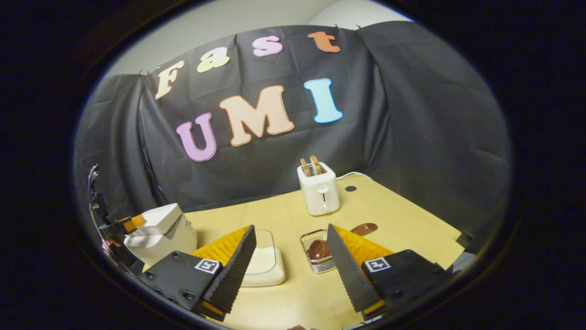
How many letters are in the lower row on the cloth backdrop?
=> There are three letters in the lower row.
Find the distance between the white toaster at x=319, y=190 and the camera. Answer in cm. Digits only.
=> 48.8
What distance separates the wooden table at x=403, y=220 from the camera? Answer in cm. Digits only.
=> 36.6
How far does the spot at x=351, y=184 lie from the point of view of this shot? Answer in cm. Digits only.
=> 71.7
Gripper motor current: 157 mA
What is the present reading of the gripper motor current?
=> The gripper motor current is 157 mA.
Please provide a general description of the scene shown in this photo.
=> The photo is a wide-angle view of a light wooden table, with the two fingers of a gripper reaching in from the bottom. Several items rest on the table, including a toaster and some containers. Behind the table hangs a dark cloth decorated with large colourful letters.
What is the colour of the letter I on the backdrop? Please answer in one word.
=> Blue
